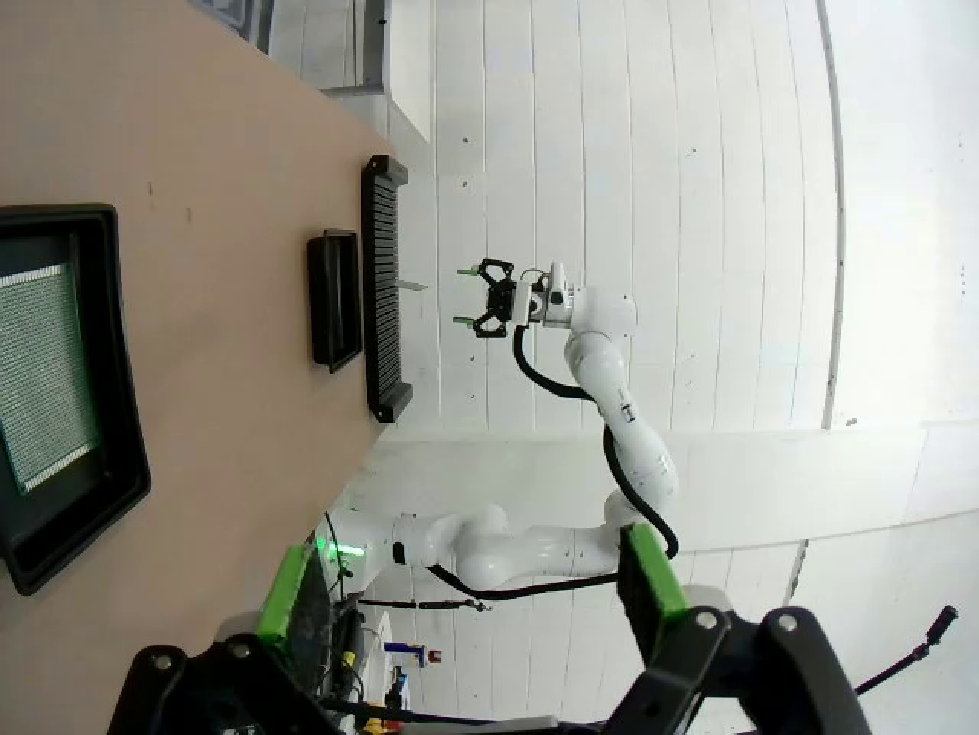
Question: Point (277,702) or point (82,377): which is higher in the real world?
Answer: point (277,702)

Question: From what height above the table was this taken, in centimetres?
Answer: 27.1

